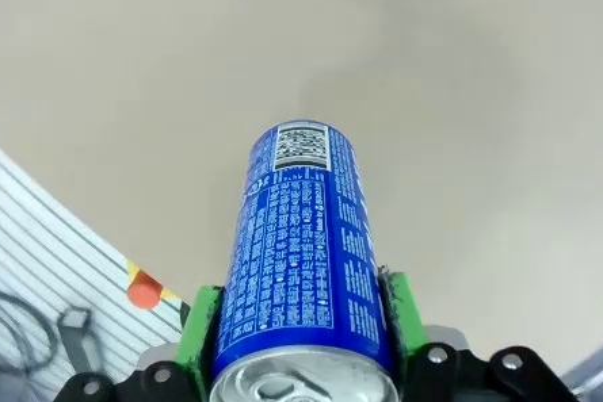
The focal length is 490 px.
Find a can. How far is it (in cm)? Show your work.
Location: (301, 261)
Endpoints: (225, 284), (378, 284)
Size in the image = 378 - 225 = 153 px
Real size ≈ 4.5 cm
Depth = focal length * real size / size in the image = 490 * 4.5 / 153 = 14.4 cm
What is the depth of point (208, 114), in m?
0.375
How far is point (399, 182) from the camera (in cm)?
39.8
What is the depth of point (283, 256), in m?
0.136
